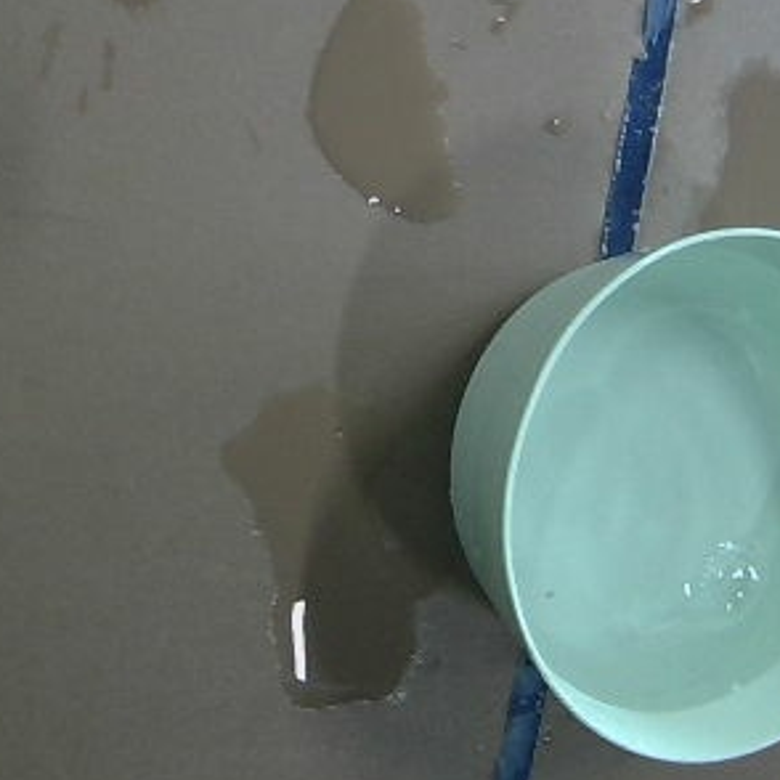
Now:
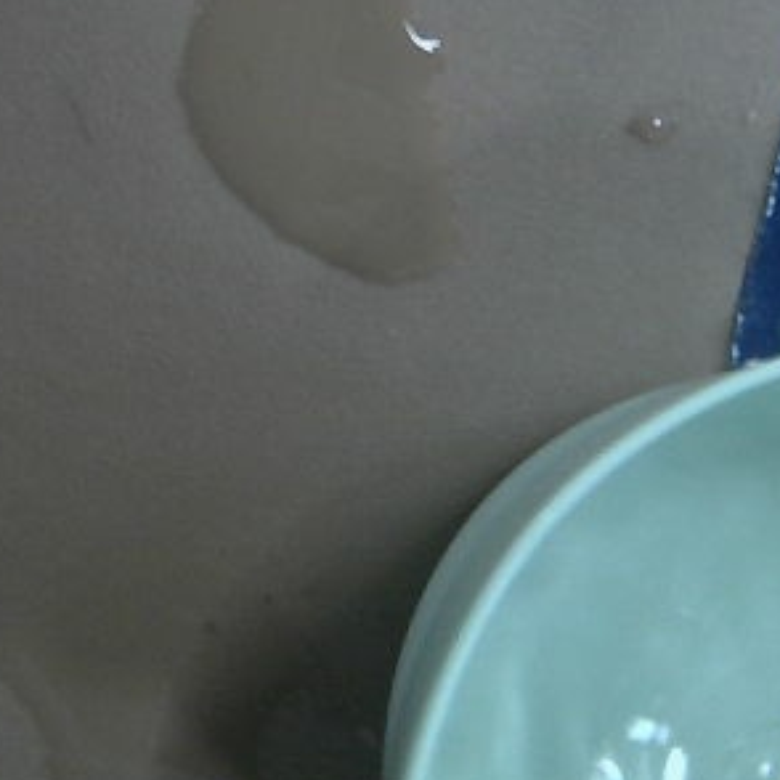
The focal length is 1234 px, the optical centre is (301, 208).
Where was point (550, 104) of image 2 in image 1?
[504, 114]
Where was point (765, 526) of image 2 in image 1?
[628, 343]
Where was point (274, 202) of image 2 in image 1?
[361, 180]
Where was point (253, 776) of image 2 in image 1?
[367, 515]
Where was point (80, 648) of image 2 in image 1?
[269, 451]
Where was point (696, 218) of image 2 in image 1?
[581, 175]
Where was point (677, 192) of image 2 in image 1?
[571, 160]
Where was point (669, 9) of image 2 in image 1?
[562, 57]
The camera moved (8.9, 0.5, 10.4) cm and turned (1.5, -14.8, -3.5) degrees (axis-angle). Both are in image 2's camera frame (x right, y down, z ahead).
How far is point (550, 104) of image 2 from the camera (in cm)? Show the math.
Same point in image 1: (504, 114)
Lens distortion: small
Without the rotation = (504, 114) rotated by (-1.5, 14.8, 3.5) degrees = (858, 164)
Parallax in x = 858 - 550 = 308 px
Pixels from centre = 858 - 301 = 557 px
Depth = (focal length * move right - pixels from centre * move ahead) / parallax = (1234 * 8.9 - 557 * 10.4) / 308 = (10982.6 - 5792.8) / 308 = 5189.8 / 308 = 16.9 cm
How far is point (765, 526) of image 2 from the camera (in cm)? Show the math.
Same point in image 1: (628, 343)
Lens distortion: small
Without the rotation = (628, 343) rotated by (-1.5, 14.8, 3.5) degrees = (994, 425)
Parallax in x = 994 - 765 = 229 px
Pixels from centre = 994 - 301 = 693 px
Depth = (focal length * move right - pixels from centre * move ahead) / parallax = (1234 * 8.9 - 693 * 10.4) / 229 = (10982.6 - 7207.2) / 229 = 3775.4 / 229 = 16.5 cm
